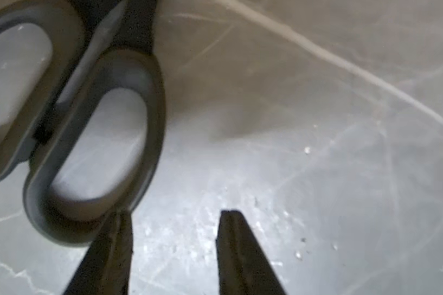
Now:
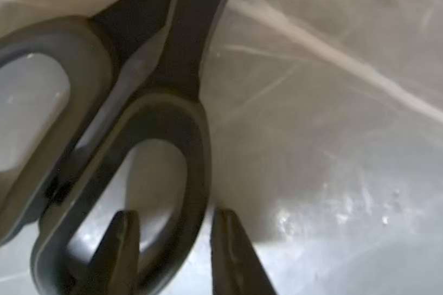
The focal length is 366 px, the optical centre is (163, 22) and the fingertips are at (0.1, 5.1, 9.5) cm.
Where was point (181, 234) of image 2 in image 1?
[143, 166]
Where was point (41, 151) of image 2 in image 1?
[28, 106]
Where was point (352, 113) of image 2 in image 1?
[275, 63]
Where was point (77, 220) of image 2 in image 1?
[60, 158]
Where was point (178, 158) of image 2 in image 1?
[139, 103]
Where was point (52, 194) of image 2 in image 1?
[39, 136]
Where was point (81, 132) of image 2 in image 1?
[61, 86]
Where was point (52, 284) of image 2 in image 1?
[40, 211]
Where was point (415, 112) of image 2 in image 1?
[323, 61]
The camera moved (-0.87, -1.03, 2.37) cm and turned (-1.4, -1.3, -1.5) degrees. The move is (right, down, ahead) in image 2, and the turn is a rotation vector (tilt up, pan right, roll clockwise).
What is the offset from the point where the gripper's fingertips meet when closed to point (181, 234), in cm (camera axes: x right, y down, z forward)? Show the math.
In image 1: (143, 166)
Lens distortion: small
With the camera's turn undone = (143, 166) rotated by (1.4, 1.3, 1.5) degrees = (148, 155)
Disparity in y = 155 - 234 = -79 px
Pixels from centre = 155 - 22 = 133 px
Depth = (focal length * move down - pixels from centre * move ahead) / disparity = (366 * (-1.03) - 133 * 2.37) / (-79) = (-376.98 - 315.21) / (-79) = -692.19 / (-79) = 8.8 cm
Right of the camera: about 0.4 cm
Down from the camera: about 4.7 cm
From the fingertips = (right, down, depth) - fingertips = (0.4, 4.7, 8.8) - (0.1, 5.1, 9.5) = (0.3, -0.4, -0.7) cm
Between the fingers? yes
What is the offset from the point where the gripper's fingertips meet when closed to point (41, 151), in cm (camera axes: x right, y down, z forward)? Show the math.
In image 1: (28, 106)
Lens distortion: small
With the camera's turn undone = (28, 106) rotated by (1.4, 1.3, 1.5) degrees = (36, 93)
Disparity in y = 93 - 151 = -58 px
Pixels from centre = 93 - 22 = 71 px
Depth = (focal length * move down - pixels from centre * move ahead) / disparity = (366 * (-1.03) - 71 * 2.37) / (-58) = (-376.98 - 168.27) / (-58) = -545.25 / (-58) = 9.4 cm
Right of the camera: about -3.1 cm
Down from the camera: about 3.1 cm
From the fingertips = (right, down, depth) - fingertips = (-3.1, 3.1, 9.4) - (0.1, 5.1, 9.5) = (-3.2, -2.0, -0.1) cm
Between the fingers? no
